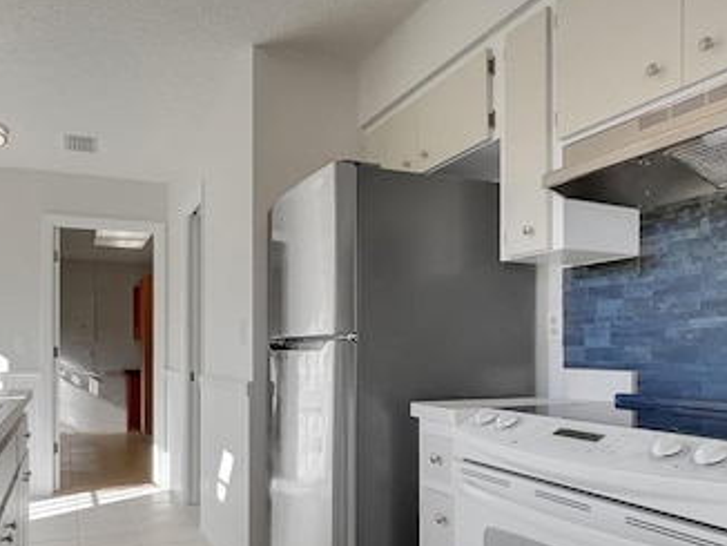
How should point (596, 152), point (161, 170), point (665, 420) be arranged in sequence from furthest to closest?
point (161, 170)
point (596, 152)
point (665, 420)

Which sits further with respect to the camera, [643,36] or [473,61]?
[473,61]

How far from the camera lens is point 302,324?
2245 mm

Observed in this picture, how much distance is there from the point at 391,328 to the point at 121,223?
354cm

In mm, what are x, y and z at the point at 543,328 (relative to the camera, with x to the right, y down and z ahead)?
(651, 222, 2321)

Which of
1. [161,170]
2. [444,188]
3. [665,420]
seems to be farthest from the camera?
[161,170]

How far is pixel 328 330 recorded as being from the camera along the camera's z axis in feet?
6.71

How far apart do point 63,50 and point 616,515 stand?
3098 mm

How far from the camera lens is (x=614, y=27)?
1.79 m

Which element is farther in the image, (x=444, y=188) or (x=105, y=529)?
(x=105, y=529)

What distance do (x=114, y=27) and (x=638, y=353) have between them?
99.9 inches

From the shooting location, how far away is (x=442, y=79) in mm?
2590

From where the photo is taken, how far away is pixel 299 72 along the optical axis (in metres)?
3.16

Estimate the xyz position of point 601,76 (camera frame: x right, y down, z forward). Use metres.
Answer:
(0.63, -0.50, 1.80)

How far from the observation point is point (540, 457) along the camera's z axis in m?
1.32

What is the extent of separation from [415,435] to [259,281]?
3.80 ft

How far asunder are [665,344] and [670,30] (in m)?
0.84

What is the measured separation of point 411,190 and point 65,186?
366cm

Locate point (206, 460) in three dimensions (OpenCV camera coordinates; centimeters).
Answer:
(-90, 107, 332)

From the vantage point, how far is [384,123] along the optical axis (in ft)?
9.96

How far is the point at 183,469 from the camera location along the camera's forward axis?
13.7 feet

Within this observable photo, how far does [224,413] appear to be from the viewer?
10.2 ft

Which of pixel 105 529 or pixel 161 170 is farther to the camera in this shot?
pixel 161 170
